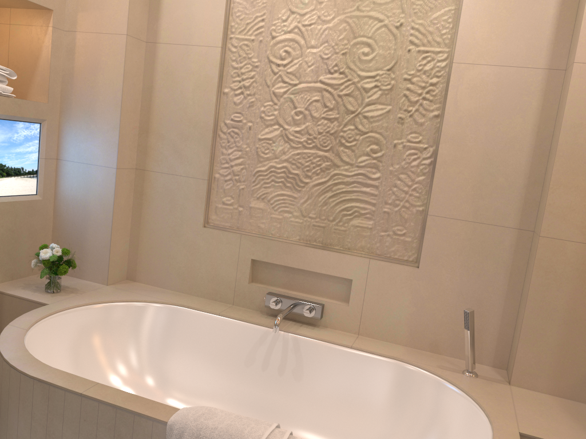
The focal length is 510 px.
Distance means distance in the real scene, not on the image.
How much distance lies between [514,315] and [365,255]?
665 mm

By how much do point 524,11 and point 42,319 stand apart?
230 centimetres

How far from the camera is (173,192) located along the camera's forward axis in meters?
2.58

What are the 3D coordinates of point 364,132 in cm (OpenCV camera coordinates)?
(32, -39, 227)

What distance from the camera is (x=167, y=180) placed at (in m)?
2.59

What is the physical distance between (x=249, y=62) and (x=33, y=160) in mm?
1172

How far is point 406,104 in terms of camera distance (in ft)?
7.21

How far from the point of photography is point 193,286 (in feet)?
8.51

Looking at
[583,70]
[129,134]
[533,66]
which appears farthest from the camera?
[129,134]

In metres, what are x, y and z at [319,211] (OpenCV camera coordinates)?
(0.12, -0.04, 2.37)

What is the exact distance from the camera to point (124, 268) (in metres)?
2.70

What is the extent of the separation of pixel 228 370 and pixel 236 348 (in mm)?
101

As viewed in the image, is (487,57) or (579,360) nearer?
(579,360)

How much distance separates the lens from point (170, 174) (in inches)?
102

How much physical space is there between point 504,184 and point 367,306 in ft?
2.59

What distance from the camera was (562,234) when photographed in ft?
6.19

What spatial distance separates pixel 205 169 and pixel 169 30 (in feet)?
2.33

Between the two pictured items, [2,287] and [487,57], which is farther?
[2,287]

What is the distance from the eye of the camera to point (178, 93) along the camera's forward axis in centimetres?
252

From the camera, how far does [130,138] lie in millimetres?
2568

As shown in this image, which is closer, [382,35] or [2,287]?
[382,35]

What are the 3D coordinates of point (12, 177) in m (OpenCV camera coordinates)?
(-1.33, -0.20, 2.40)

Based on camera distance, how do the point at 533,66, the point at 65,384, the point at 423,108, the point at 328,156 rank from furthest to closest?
the point at 328,156 → the point at 423,108 → the point at 533,66 → the point at 65,384
